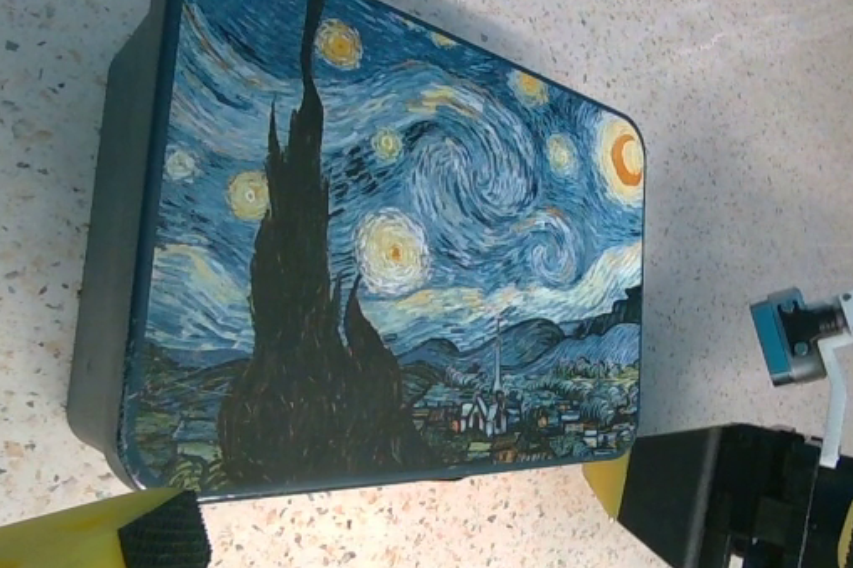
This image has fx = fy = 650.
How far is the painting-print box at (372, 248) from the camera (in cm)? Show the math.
True size ≈ 12.7 cm
Edges: (343, 486), (401, 14)
Size in pixels = sqrt((401 - 343)^2 + (486 - 14)^2) = 476 px
Depth = focal length * true size / size in pixels = 650 * 12.7 / 476 = 17.3 cm
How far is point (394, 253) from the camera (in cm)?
17.5
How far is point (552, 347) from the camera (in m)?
0.215
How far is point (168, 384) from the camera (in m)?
0.135
